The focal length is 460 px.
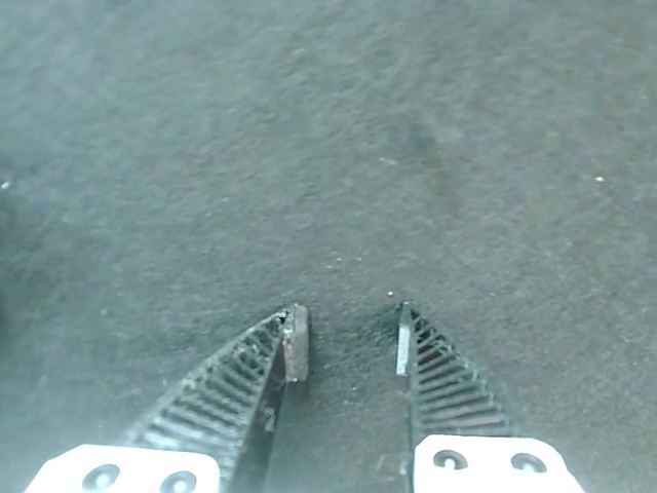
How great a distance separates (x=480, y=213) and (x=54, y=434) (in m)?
0.15

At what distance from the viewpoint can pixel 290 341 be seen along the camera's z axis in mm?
120

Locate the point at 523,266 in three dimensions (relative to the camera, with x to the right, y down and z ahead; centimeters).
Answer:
(6.6, 0.9, 15.4)

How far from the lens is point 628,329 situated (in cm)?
15.1

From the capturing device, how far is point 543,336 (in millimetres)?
149

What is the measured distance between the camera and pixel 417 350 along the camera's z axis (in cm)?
10.9

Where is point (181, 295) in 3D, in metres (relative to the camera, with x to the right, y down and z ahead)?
(-0.046, 0.018, 0.151)

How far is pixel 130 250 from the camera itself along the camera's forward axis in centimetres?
14.8

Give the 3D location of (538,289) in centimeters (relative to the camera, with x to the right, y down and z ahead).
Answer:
(7.2, 1.6, 15.6)

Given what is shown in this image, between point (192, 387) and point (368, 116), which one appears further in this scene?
point (368, 116)

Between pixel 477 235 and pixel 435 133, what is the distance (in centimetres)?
3.6

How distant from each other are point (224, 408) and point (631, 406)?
135 millimetres

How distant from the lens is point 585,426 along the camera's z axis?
151 millimetres

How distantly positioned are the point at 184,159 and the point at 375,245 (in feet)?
0.22

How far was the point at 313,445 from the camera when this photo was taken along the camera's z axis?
0.15 m

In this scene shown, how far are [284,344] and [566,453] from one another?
0.10m

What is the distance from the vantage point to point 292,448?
0.15 m

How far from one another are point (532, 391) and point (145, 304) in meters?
0.13

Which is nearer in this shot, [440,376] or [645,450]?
[440,376]

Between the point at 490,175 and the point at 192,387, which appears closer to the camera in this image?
the point at 192,387

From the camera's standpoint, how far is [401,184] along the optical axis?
149 mm
